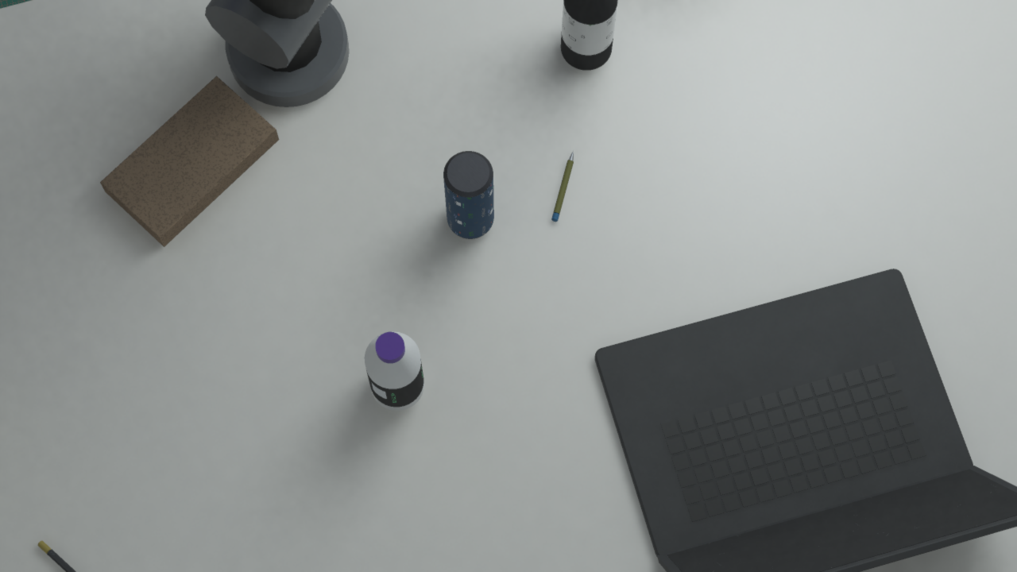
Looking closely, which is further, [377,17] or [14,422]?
[377,17]

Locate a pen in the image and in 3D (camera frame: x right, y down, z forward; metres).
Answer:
(562, 188), at (0.061, -0.110, 2.100)

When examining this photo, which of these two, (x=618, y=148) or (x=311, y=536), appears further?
(x=618, y=148)

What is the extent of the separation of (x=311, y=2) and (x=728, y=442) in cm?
64.6

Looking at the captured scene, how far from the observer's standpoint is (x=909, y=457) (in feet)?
6.54

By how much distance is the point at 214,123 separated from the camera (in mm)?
2100

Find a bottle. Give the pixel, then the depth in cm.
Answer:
[394, 370], 191.4 cm

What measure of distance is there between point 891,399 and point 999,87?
0.41 metres

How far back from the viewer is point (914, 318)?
2.04 m

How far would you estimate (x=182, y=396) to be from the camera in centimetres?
202.7

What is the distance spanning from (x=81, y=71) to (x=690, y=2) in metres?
0.71

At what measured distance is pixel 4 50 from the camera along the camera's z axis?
2164 millimetres

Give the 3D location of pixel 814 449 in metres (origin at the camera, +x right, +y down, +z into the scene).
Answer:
(0.329, 0.175, 1.997)

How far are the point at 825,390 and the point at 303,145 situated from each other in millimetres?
649

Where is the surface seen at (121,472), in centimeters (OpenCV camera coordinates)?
(-41.6, 20.0, 199.9)

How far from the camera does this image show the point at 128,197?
6.794ft

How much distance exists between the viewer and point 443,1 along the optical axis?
2.19 m

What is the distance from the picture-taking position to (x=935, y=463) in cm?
199.2
